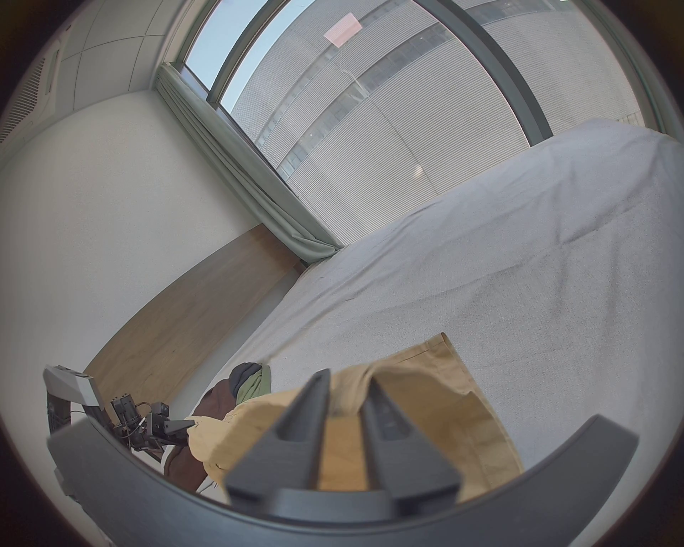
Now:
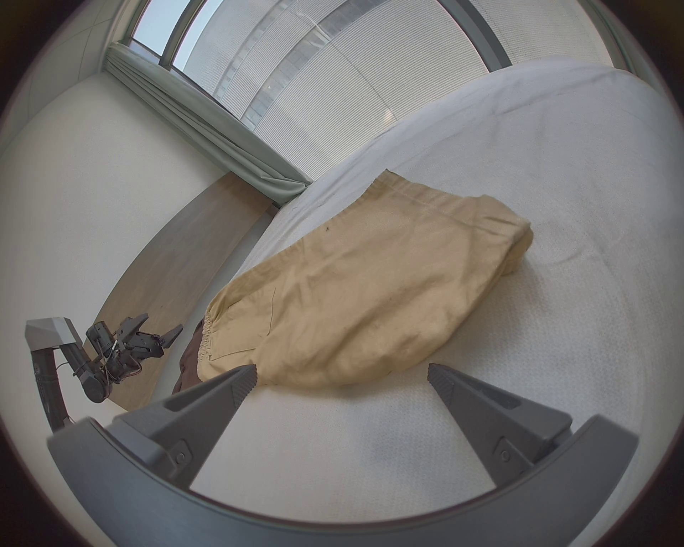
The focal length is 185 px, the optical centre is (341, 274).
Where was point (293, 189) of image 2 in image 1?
[322, 252]
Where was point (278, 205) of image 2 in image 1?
[305, 263]
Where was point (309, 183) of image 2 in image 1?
[339, 247]
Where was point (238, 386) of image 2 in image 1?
on the gripper
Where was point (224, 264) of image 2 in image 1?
[243, 319]
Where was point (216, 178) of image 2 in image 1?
[248, 228]
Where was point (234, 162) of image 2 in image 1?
[267, 216]
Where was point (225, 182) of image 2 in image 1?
[257, 233]
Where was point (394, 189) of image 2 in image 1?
[439, 353]
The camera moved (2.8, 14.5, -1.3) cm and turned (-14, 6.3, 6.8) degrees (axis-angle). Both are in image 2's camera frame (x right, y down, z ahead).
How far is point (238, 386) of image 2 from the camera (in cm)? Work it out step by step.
Match in image 1: it moves with the camera, so can't triangulate
Estimated depth ≈ 7.2 cm
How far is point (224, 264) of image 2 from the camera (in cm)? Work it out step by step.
Match in image 1: (243, 319)
Lens distortion: too large to triangulate
Estimated depth ≈ 93.9 cm
